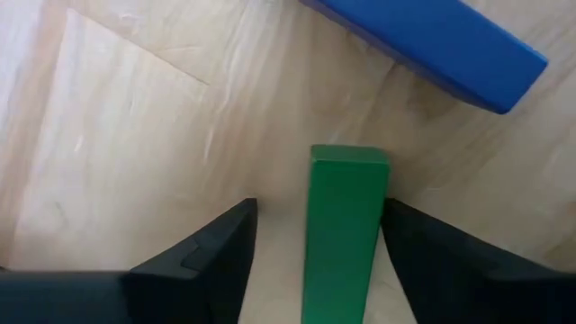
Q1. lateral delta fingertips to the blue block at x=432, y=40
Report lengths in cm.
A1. Just about 2.2 centimetres right.

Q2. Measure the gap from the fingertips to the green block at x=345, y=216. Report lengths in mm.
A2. roughly 19 millimetres

